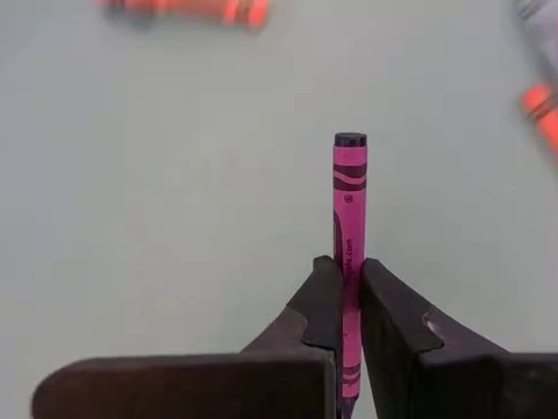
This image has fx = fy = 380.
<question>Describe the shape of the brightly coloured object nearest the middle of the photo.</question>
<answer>It is a long, thin cylinder with a flat end at the top.</answer>
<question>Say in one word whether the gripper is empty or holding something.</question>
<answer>Holding</answer>
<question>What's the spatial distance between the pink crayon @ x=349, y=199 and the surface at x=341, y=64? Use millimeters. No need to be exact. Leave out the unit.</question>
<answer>124</answer>
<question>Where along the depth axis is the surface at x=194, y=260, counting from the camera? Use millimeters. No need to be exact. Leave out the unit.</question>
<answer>181</answer>
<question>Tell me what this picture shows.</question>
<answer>A dark gripper holds a pink crayon with black bands above a plain grey surface, with blurry orange objects near the edges.</answer>
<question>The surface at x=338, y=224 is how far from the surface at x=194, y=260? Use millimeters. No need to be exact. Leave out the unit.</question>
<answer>104</answer>
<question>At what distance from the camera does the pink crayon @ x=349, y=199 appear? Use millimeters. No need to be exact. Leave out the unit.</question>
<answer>92</answer>
